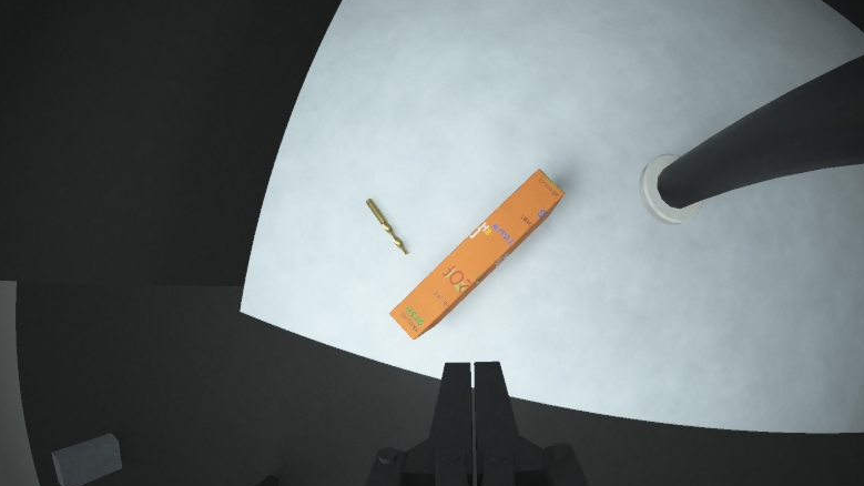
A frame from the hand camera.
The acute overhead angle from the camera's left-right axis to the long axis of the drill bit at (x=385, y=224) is 53°.
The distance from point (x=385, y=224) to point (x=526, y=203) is 0.19 m.
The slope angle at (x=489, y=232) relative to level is 0°.
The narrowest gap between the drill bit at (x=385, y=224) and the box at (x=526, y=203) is 0.05 m.
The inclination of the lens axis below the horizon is 78°.
